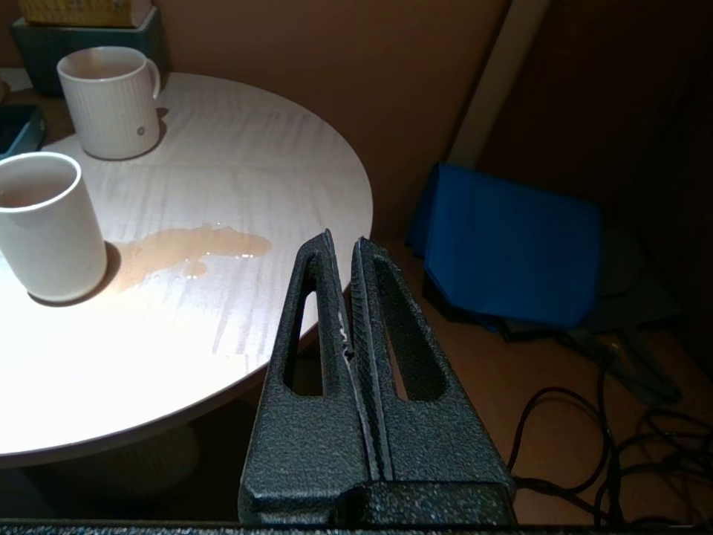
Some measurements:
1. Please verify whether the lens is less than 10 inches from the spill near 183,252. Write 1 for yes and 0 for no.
0
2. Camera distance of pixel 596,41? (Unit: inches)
27.4 inches.
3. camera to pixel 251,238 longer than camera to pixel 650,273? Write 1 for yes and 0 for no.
0
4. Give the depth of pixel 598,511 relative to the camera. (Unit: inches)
22.8 inches.
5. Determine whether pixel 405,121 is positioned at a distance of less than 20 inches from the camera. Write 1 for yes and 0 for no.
0
